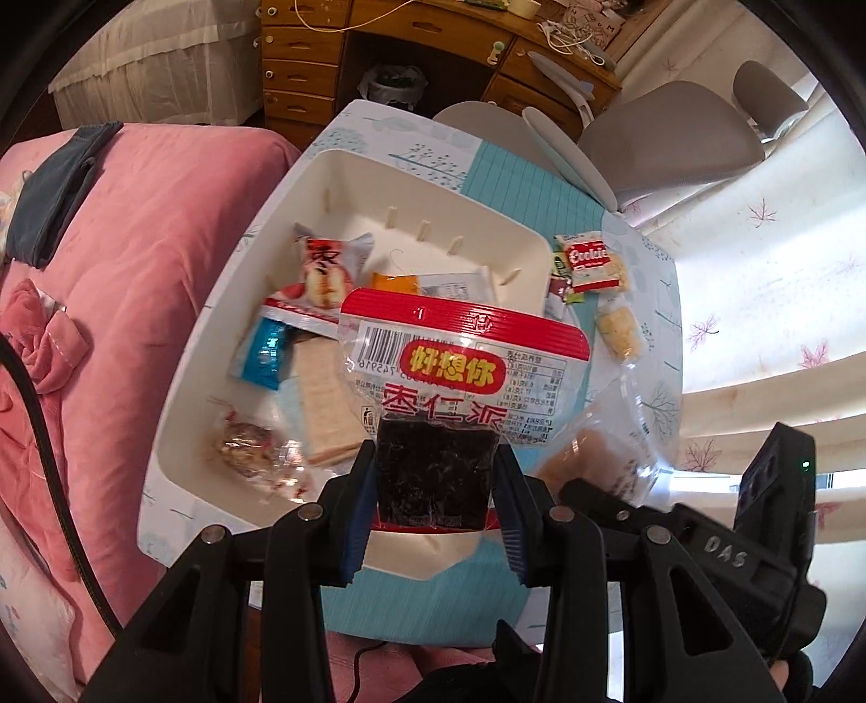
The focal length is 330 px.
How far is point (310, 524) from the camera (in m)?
0.071
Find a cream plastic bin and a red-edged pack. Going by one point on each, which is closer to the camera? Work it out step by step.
Cream plastic bin: pixel (425, 228), depth ≈ 33.6 cm
Red-edged pack: pixel (446, 379), depth ≈ 10.3 cm
Compare the depths: 10.3 < 33.6
Closer: red-edged pack
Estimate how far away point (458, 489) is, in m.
0.107
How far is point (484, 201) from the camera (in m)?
0.403
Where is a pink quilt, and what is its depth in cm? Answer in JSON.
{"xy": [169, 198], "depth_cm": 40.2}
